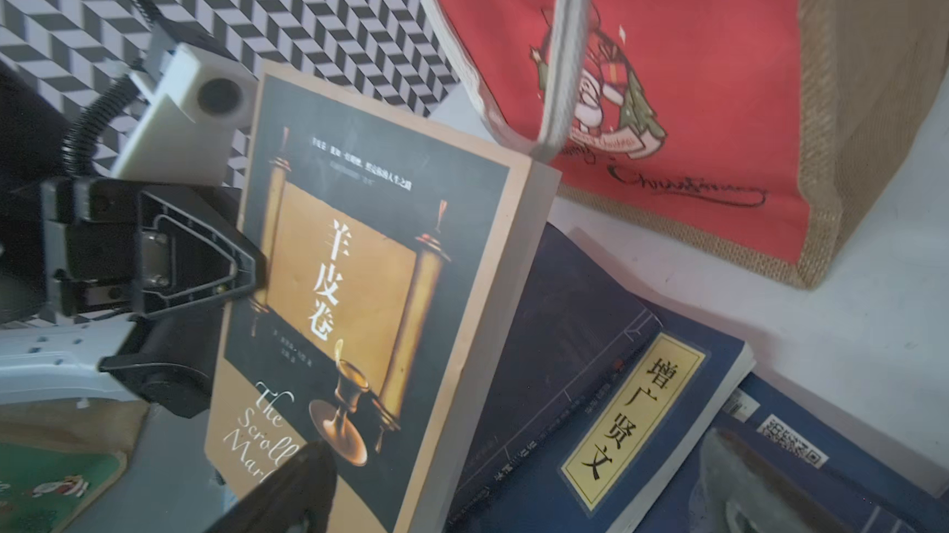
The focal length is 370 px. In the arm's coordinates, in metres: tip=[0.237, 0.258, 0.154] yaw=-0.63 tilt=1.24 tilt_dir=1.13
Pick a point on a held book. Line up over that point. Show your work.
Held book: pixel (367, 304)
Going straight down, the gripper lands at: (613, 520)
Gap right in the image ≈ -0.055 m
Gap up in the image ≈ 0.058 m
Image right, in the arm's axes = (cos(yaw), sin(yaw)) = (cos(-0.63), sin(-0.63)) = (0.808, -0.589)
Image up, in the arm's axes = (-sin(yaw), cos(yaw)) = (0.589, 0.808)
Move = gap right × image right + gap up × image up = -0.055 × (0.808, -0.589) + 0.058 × (0.589, 0.808) = (-0.010, 0.079) m
New position = tip + move = (0.237, 0.258) + (-0.010, 0.079) = (0.227, 0.337) m
Distance to move = √((-0.010)² + 0.079²) = 0.080 m
Lined up to begin with (within 0.02 m)? 0.080 ≥ 0.02, so no
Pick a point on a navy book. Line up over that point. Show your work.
Navy book: pixel (624, 419)
Going straight down, the gripper lands at: (613, 520)
Gap right in the image ≈ 0.015 m
Gap up in the image ≈ 0.041 m
Image right, in the arm's axes = (cos(yaw), sin(yaw)) = (cos(-0.63), sin(-0.63)) = (0.808, -0.589)
Image up, in the arm's axes = (-sin(yaw), cos(yaw)) = (0.589, 0.808)
Move = gap right × image right + gap up × image up = 0.015 × (0.808, -0.589) + 0.041 × (0.589, 0.808) = (0.036, 0.024) m
New position = tip + move = (0.237, 0.258) + (0.036, 0.024) = (0.273, 0.282) m
Distance to move = √(0.036² + 0.024²) = 0.043 m
Lined up to begin with (within 0.02 m)? 0.043 ≥ 0.02, so no
